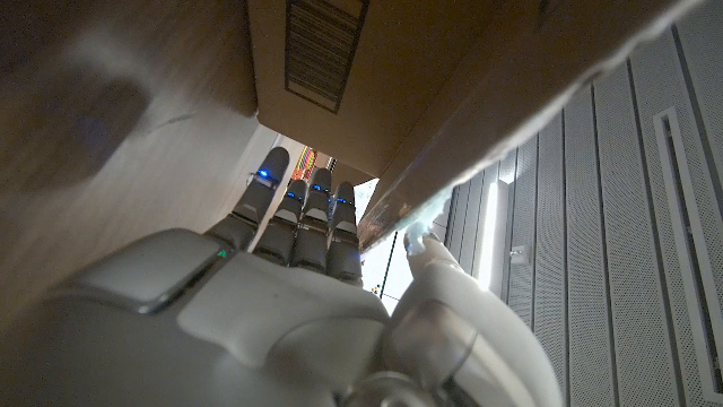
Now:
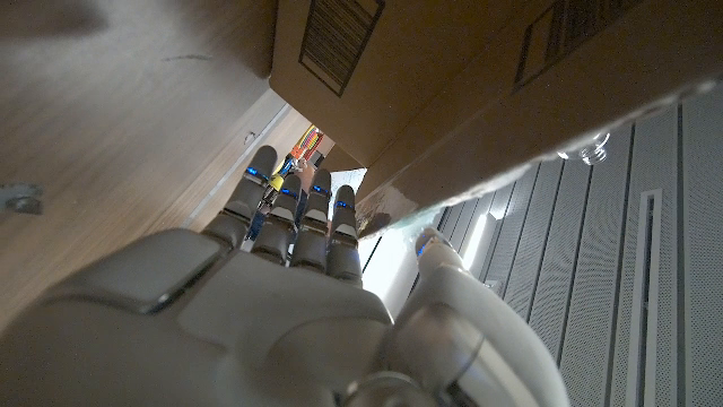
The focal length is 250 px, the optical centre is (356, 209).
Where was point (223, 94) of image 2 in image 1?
[215, 146]
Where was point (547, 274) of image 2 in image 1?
[574, 226]
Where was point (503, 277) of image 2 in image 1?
[529, 240]
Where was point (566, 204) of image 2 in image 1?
[576, 149]
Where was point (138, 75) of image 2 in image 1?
[121, 158]
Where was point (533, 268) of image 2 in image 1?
[559, 223]
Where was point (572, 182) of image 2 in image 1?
[577, 127]
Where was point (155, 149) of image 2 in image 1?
[158, 226]
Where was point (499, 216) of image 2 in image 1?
[510, 179]
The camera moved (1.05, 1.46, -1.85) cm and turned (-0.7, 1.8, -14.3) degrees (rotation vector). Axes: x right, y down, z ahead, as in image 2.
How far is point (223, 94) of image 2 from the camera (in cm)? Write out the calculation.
In image 1: (215, 146)
Lens distortion: small, but non-square pixels can throw off triangulation
Estimated depth ~ 20.2 cm
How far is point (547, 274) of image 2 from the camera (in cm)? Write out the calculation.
In image 1: (574, 226)
Lens distortion: small
Without the rotation = (574, 226) rotated by (0.7, -1.8, 14.3) degrees = (550, 273)
Parallax in x = 550 - 547 = 3 px, too small to triangulate
Estimated depth ~ 158.4 cm
